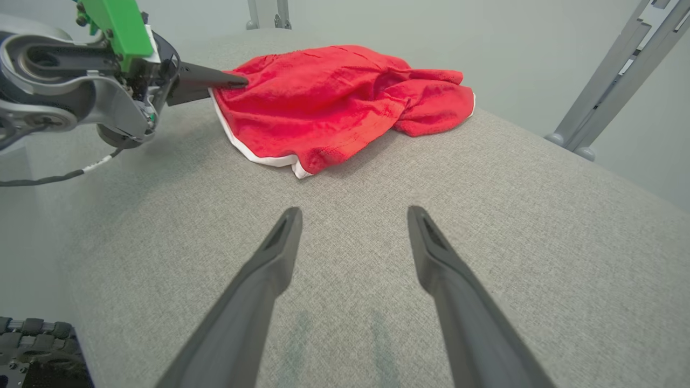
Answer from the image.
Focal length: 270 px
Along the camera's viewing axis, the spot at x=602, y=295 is 0.18 m out.
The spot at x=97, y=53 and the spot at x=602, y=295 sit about 0.38 m from each other.
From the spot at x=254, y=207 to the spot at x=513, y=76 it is 0.61 m.
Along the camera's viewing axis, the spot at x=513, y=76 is 0.56 m out.
